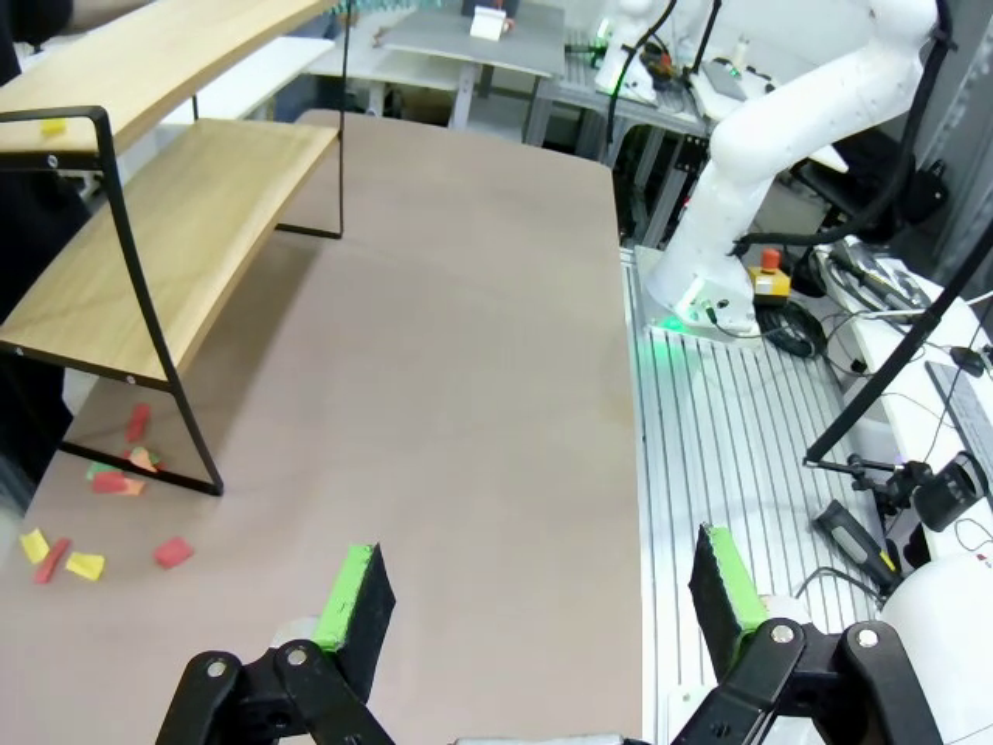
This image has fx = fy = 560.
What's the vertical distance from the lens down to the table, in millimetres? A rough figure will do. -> about 460 mm
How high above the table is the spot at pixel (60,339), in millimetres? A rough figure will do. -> about 160 mm
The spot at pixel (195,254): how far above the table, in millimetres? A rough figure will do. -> about 161 mm
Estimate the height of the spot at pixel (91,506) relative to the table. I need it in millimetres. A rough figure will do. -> about 0 mm
